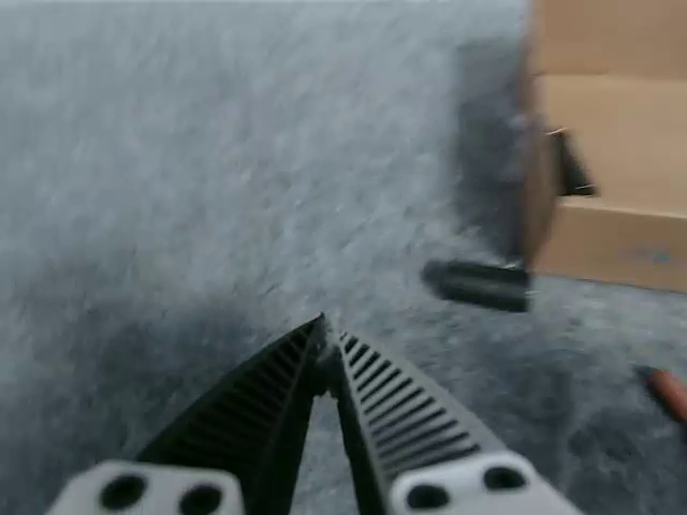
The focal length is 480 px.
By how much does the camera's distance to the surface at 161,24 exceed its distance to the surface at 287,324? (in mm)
126

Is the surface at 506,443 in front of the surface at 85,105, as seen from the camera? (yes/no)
yes

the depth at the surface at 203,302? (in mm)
211

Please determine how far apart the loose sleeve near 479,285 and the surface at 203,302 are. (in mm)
118

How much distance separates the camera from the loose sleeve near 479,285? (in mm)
201

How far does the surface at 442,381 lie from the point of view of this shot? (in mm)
190

